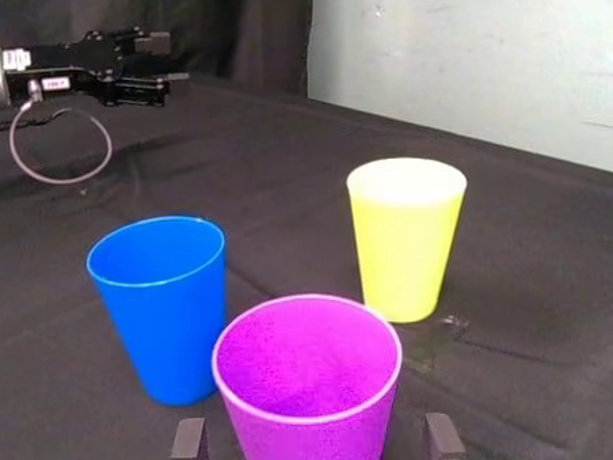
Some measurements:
[request] What's the z-distance of the spot at (259, 426) from the camera?
(A) 0.071 meters
(B) 0.156 meters
[reply] (B)
[request] Guess how far the spot at (605, 270) is from the lens.
(A) 0.180 meters
(B) 0.354 meters
[reply] (B)
[request] distance camera the spot at (243, 162)
(A) 0.956 meters
(B) 0.563 meters
[reply] (B)
[request] How far away does the spot at (288, 242) sit from the point where this was shot?
(A) 0.409 meters
(B) 0.265 meters
[reply] (A)
[request] Quick one: the spot at (265, 242) nearer the lens than the spot at (18, 346)?
(A) Yes
(B) No
[reply] (B)
[request] what depth is the spot at (265, 76) at
(A) 0.997 meters
(B) 1.920 meters
[reply] (A)
